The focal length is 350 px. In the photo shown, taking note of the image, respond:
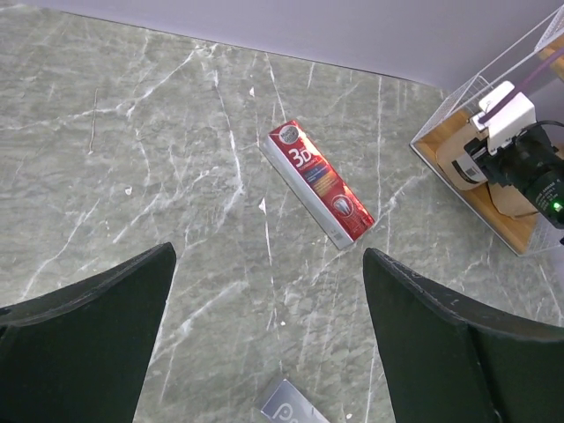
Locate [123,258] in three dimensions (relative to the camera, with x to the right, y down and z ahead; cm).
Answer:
(-18.4, 5.3, 40.2)

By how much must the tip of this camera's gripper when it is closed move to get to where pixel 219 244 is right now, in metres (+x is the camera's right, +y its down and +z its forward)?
(-0.073, 0.022, 0.300)

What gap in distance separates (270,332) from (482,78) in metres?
0.62

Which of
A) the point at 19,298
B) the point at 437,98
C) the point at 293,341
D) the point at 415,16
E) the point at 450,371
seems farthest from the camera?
the point at 437,98

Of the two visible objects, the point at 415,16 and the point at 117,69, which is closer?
the point at 117,69

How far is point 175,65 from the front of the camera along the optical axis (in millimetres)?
519

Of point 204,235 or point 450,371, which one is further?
point 204,235

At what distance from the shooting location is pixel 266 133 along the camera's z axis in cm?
53.6

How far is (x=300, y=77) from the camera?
60.3 centimetres

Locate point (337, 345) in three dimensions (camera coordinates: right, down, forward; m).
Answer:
(0.075, 0.176, 0.460)

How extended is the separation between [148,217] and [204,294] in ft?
0.39

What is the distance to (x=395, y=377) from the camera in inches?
4.25

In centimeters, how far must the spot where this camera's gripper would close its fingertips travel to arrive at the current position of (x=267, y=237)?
32.8

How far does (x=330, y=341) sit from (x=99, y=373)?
16.00 inches

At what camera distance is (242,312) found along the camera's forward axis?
430 mm

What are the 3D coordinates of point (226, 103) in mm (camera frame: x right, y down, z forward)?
(-84, -169, 528)

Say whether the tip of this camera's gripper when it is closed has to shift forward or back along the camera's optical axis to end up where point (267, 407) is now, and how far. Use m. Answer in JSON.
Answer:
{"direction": "forward", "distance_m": 0.218}

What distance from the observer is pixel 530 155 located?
417 mm

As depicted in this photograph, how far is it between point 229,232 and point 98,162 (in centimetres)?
18.6

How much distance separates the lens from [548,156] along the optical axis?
410mm

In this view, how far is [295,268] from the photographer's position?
1.562 ft

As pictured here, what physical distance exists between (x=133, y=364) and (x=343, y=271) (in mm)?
416

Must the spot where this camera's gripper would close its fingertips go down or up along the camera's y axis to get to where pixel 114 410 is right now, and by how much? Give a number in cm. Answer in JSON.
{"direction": "down", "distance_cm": 3.9}

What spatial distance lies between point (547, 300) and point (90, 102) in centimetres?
83.5

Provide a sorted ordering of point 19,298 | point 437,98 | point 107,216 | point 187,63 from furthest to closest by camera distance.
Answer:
point 437,98, point 187,63, point 107,216, point 19,298

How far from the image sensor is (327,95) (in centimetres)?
61.2
